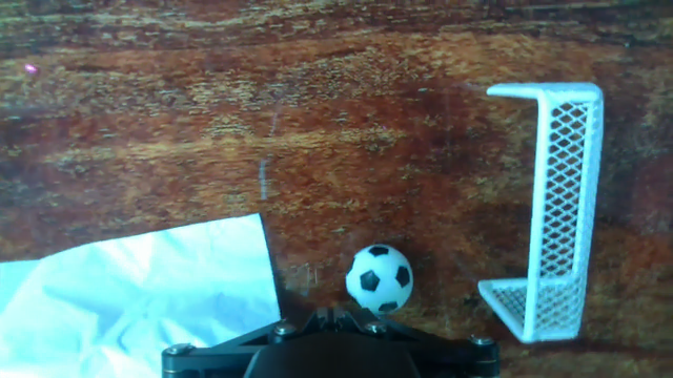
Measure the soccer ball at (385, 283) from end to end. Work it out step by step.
Physical size ≈ 3.5 cm
Opposite edges: (355, 254), (404, 302)
Size in the image = √((404 - 355)² + (302 - 254)²) = 69 px
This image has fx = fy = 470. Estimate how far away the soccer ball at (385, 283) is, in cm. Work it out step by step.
Depth = focal length · physical size / size in the image = 470 · 3.5 / 69 = 23.8 cm
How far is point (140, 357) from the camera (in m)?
0.234
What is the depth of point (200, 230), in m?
0.258
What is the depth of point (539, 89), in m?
0.199
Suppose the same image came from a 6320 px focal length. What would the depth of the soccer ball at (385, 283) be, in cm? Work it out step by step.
Depth = focal length · physical size / size in the image = 6320 · 3.5 / 69 = 320.6 cm
